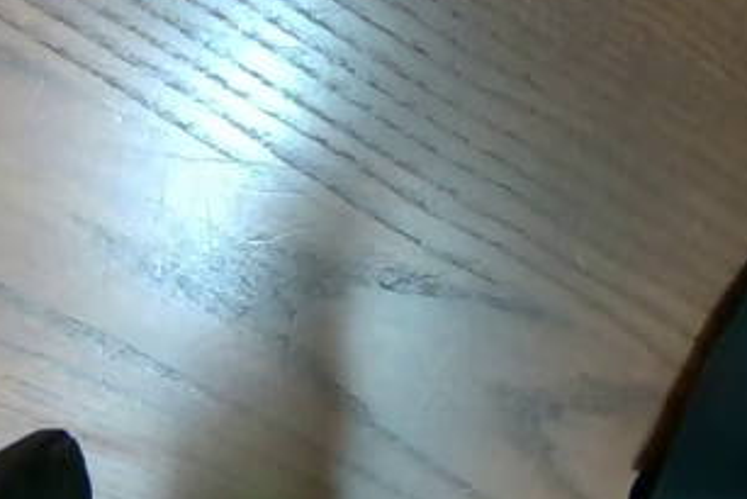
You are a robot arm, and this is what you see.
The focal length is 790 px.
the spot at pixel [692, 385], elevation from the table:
0 inches
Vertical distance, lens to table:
7 inches
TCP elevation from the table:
4 inches
